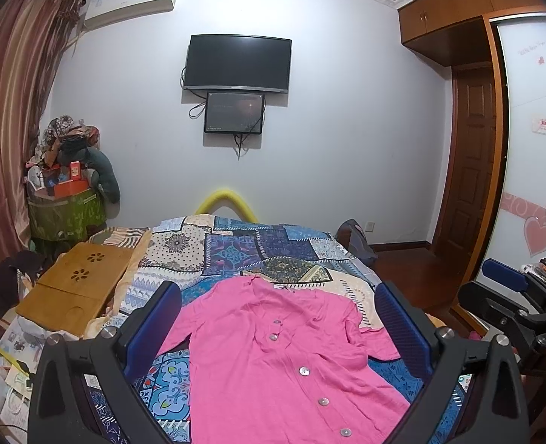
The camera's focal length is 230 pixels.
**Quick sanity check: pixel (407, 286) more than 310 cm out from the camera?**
No.

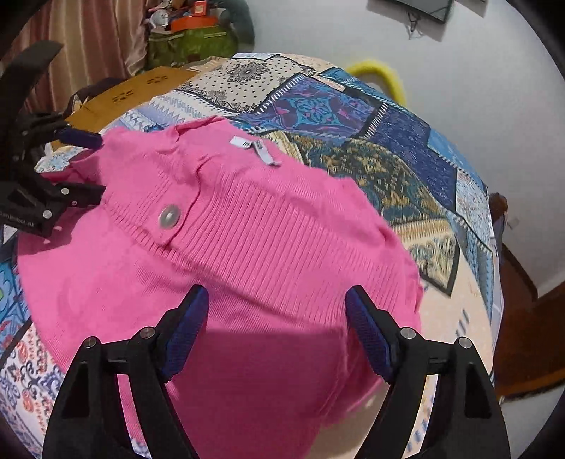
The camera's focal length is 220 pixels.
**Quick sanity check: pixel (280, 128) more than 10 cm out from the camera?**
Yes.

